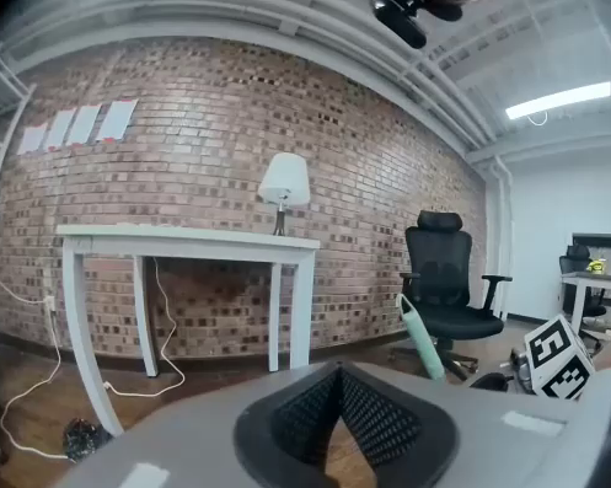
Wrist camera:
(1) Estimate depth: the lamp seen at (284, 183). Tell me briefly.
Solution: Around 69.4 cm.
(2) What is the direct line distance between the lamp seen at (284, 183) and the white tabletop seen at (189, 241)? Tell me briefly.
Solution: About 38.1 cm, straight-line.
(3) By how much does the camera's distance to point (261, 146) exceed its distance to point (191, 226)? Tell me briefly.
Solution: by 15.3 cm
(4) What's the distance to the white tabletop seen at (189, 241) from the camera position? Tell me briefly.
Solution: Depth: 48.2 cm.
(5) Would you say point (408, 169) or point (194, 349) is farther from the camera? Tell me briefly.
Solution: Point (408, 169) is deeper.
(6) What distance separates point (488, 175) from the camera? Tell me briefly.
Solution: That's 226.2 cm.
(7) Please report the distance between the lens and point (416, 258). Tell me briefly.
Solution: Around 117.4 cm.
